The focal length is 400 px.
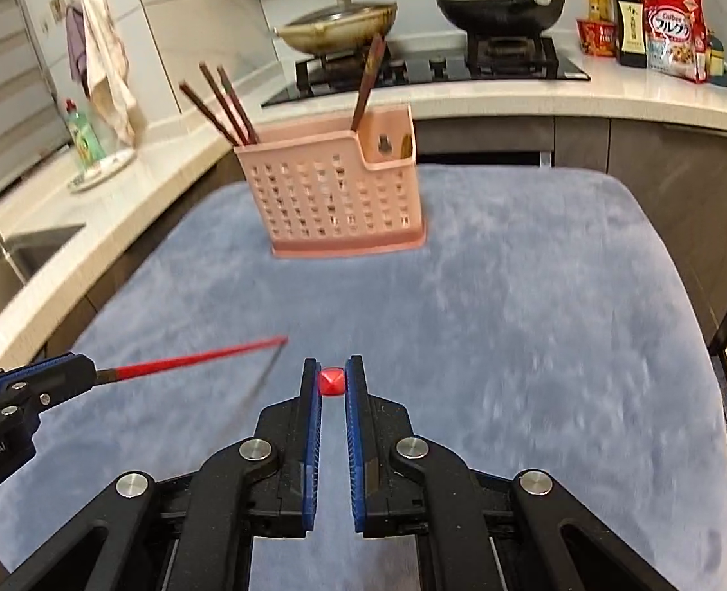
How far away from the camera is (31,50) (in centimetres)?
68.6

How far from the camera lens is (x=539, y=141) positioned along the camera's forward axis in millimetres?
685

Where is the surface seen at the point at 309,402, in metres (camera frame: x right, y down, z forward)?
(-0.013, 0.027, 0.096)

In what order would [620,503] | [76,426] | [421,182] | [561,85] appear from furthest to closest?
[561,85] → [421,182] → [76,426] → [620,503]

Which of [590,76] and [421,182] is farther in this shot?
[590,76]

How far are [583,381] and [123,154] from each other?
1.07m

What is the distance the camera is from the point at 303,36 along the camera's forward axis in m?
0.80

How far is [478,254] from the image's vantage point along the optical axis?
41.5cm

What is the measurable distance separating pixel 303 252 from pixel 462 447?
0.966 ft

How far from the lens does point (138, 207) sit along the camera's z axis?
22.54 inches

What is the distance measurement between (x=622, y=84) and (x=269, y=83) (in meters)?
1.01

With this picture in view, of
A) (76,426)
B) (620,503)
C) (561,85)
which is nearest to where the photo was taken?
(620,503)

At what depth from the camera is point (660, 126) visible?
0.57 m

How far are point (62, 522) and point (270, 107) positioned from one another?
2.936 feet

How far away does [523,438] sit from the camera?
26.1 centimetres

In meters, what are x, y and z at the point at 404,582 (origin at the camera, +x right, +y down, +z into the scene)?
(0.030, 0.182, 0.203)

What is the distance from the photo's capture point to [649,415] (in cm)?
24.2

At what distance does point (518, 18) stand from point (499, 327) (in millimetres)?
731

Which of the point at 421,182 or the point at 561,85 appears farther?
the point at 561,85

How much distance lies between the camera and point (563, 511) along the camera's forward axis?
0.187 feet

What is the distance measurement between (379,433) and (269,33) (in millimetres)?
1453

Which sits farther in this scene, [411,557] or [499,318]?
[499,318]

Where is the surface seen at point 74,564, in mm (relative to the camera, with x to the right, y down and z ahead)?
(-46, 46, 41)
